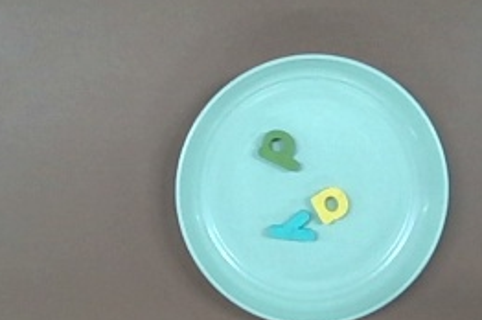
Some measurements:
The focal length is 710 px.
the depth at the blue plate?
53.2 cm.

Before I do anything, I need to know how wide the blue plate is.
19.9 cm.

